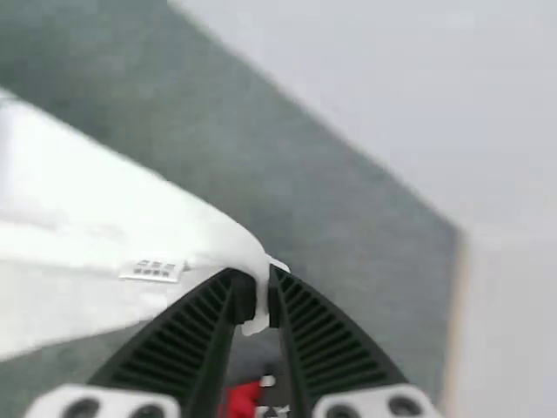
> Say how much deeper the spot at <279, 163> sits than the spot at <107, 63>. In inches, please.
Around 3.3 inches.
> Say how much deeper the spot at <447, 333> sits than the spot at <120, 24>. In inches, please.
Around 5.8 inches.
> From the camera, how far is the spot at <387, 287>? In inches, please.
Around 19.9 inches.
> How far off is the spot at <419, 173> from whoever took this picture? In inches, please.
Around 21.4 inches.
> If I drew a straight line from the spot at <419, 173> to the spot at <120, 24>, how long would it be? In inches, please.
Around 15.9 inches.
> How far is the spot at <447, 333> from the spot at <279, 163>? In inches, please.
Around 13.1 inches.
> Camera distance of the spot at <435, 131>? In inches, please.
Around 18.7 inches.
